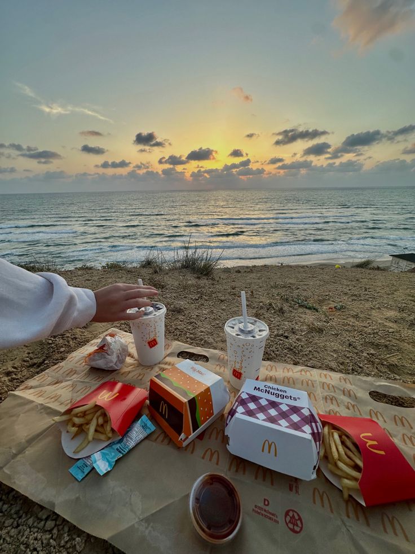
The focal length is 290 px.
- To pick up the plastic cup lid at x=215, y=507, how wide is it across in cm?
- roughly 7.9 cm
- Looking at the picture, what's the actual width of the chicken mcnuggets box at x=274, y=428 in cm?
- Close to 13.4 cm.
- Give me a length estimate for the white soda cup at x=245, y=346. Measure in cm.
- It's about 16.4 cm long.
